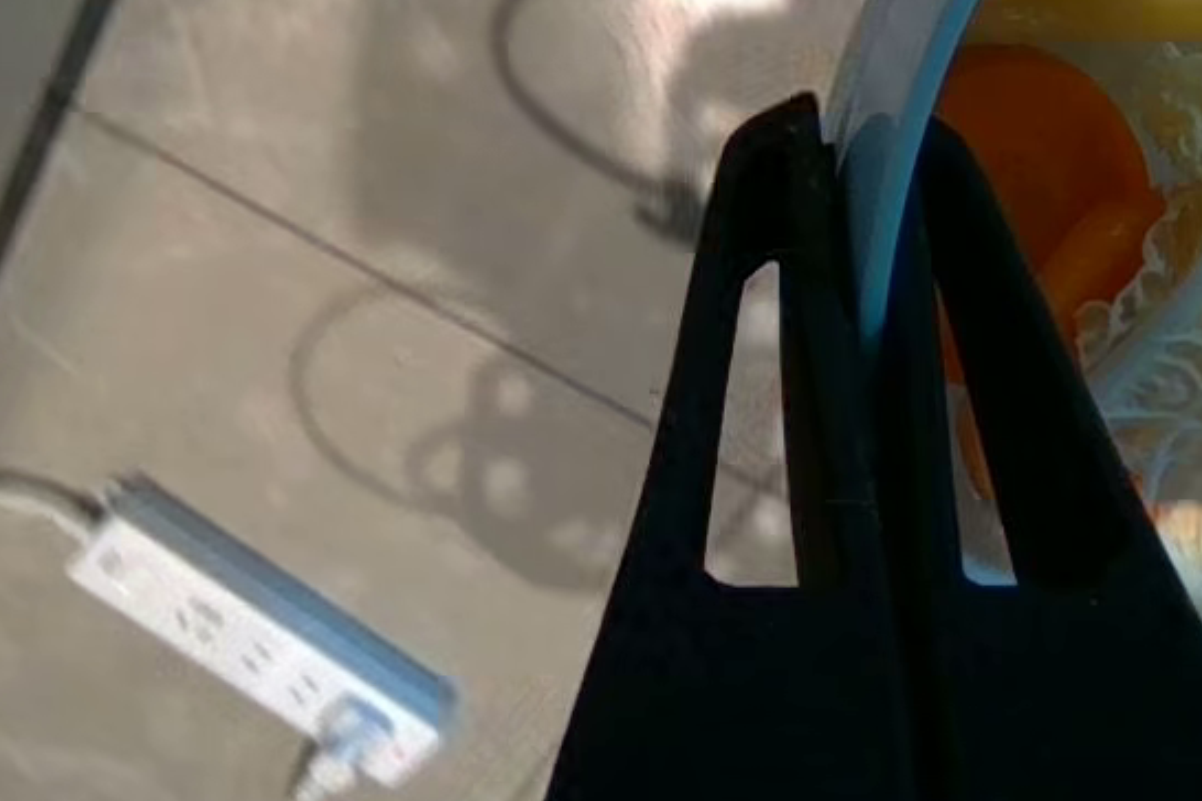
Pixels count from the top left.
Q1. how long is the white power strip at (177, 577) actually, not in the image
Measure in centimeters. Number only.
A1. 20.8

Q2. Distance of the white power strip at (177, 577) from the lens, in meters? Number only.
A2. 0.721

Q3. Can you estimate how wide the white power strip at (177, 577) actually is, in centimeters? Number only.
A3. 6.3

